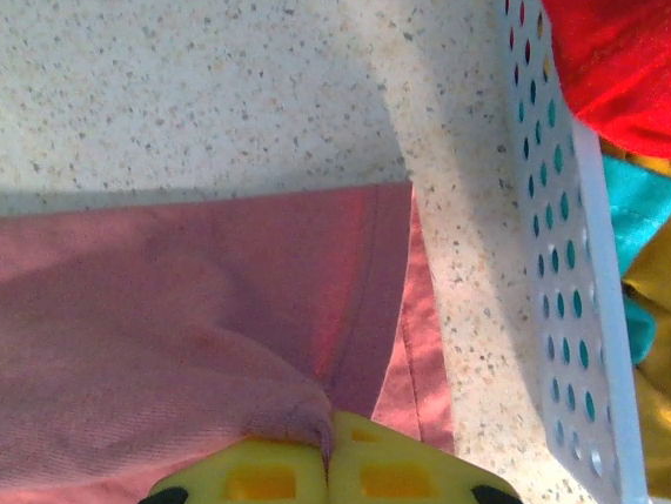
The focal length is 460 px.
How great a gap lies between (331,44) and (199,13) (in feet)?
0.225

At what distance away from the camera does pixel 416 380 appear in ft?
0.599

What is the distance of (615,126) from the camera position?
10.1 cm

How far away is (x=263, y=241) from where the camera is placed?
7.51 inches

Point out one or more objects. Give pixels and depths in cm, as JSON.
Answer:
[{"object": "white perforated plastic basket", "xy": [567, 274], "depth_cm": 14.0}]

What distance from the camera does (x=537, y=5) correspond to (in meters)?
0.145

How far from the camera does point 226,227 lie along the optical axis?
0.195 metres

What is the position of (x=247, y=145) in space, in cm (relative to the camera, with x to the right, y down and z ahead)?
(-4.1, -4.9, 21.1)

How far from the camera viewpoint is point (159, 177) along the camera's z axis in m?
0.214

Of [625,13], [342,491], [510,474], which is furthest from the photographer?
[510,474]

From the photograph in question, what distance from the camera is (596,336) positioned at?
0.400 ft

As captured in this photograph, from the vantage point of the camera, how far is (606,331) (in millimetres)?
107

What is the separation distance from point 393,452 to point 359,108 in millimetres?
166

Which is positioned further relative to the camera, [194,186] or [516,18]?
[194,186]

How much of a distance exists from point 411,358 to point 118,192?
0.155 m

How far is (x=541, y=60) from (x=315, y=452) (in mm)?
136

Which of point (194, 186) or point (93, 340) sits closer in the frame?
point (93, 340)

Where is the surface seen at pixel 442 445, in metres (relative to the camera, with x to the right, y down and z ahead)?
(0.043, 0.078, 0.182)
